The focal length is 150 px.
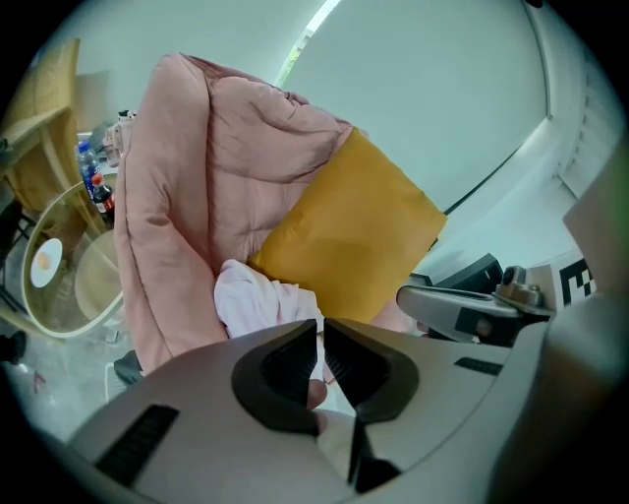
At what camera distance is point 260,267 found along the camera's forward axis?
0.363 metres

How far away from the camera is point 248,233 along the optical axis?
15.51 inches

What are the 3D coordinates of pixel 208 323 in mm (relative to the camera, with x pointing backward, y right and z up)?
(-196, -176, -121)

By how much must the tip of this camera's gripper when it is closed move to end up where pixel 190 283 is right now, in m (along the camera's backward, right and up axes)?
(-0.079, -0.207, 0.000)

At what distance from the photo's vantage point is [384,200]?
1.045 ft

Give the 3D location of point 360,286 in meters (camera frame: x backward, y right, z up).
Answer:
(-0.341, 0.104, -0.091)

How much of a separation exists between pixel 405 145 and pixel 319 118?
636 mm

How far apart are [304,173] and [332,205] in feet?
0.545

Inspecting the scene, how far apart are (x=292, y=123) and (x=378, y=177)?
246 mm

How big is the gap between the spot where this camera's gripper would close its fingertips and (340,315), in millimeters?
274

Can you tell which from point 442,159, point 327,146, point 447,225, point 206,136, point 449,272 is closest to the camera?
point 206,136

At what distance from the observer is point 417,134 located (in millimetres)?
602

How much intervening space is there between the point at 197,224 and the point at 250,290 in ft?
0.563

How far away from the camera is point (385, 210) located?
32.0 centimetres

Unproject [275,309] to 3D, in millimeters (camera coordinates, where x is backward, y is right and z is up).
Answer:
(-252, -74, -109)

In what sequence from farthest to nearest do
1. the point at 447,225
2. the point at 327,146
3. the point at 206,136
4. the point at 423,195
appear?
1. the point at 447,225
2. the point at 327,146
3. the point at 423,195
4. the point at 206,136

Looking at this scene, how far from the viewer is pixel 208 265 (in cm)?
29.6

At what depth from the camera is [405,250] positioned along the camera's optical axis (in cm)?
33.6

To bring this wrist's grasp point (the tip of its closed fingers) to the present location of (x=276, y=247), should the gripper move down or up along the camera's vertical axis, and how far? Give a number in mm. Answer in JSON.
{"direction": "up", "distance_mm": 57}

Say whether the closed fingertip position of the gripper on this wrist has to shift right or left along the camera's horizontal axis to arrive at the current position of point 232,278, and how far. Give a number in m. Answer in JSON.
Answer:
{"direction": "left", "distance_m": 0.173}

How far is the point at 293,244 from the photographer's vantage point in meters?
0.339

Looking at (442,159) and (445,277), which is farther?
(445,277)

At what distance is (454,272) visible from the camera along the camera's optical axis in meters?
1.882

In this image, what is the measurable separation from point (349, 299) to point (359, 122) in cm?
75.4

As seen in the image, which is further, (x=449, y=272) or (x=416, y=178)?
(x=449, y=272)

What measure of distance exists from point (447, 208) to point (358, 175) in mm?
1546

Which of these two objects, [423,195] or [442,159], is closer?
[423,195]
